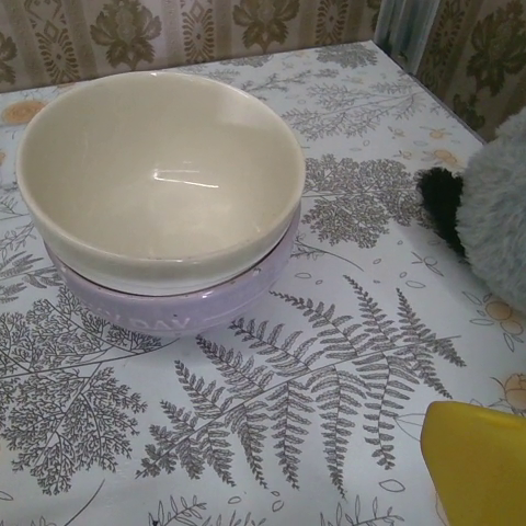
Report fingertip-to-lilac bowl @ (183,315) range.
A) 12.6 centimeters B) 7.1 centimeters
B)
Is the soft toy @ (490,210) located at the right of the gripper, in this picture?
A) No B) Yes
B)
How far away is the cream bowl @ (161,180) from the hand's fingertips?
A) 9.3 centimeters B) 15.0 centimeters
B)
